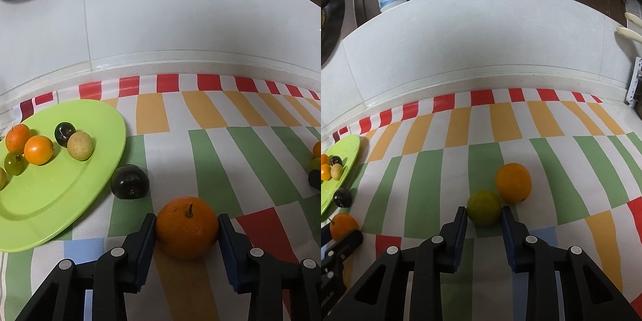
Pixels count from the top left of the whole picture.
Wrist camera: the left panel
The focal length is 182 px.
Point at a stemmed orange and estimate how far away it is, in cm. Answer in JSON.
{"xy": [188, 231], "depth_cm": 9.2}
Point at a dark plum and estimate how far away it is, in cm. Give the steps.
Location: (129, 182)
Endpoints: (129, 164), (129, 199)
Span in pixels = 199 - 164 = 35 px
Physical span ≈ 2.7 cm
Distance = focal length × physical span / span in pixels = 182 × 2.7 / 35 = 14.0 cm
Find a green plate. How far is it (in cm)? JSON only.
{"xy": [41, 208], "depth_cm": 12.0}
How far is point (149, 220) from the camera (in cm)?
10.3
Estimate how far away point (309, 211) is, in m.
0.14
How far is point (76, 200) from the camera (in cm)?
12.0
